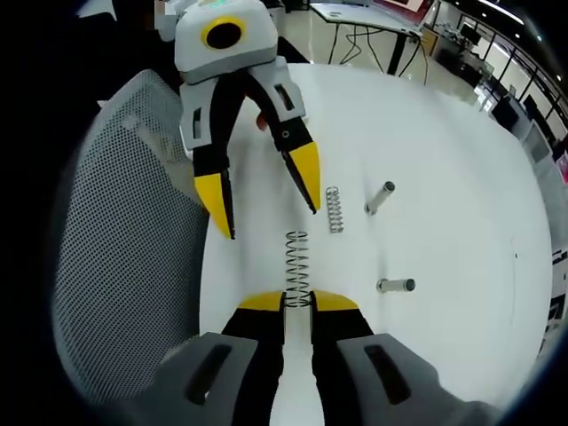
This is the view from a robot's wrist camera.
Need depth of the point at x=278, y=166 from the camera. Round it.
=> 24 centimetres
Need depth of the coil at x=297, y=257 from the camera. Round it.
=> 19 centimetres
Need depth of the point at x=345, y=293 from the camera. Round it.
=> 18 centimetres
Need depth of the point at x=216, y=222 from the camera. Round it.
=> 13 centimetres
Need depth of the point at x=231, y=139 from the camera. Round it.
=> 27 centimetres
